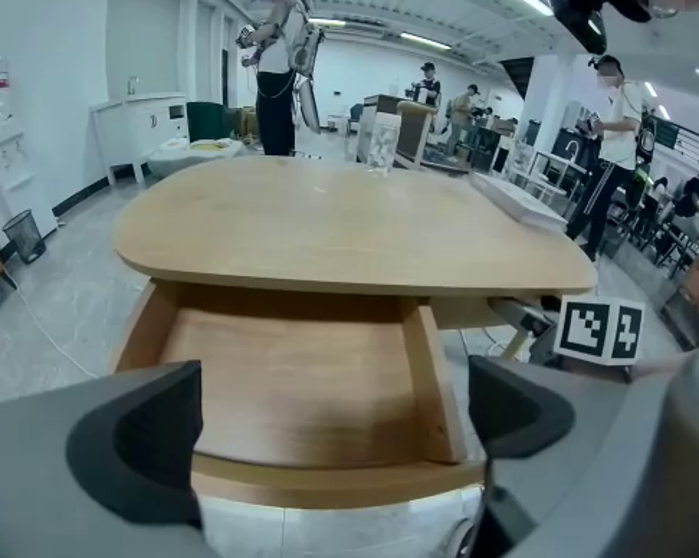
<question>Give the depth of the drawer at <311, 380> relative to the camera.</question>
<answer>around 24.0 centimetres</answer>
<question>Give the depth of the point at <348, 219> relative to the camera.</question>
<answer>around 30.1 centimetres</answer>
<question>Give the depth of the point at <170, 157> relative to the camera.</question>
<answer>around 120.8 centimetres</answer>
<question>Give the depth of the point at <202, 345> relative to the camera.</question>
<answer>around 23.8 centimetres</answer>
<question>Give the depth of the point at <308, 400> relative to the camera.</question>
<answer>around 22.4 centimetres</answer>
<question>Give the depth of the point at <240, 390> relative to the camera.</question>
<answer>around 21.6 centimetres</answer>
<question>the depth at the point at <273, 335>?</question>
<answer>around 26.7 centimetres</answer>
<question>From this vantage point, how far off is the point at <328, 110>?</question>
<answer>around 448.2 centimetres</answer>
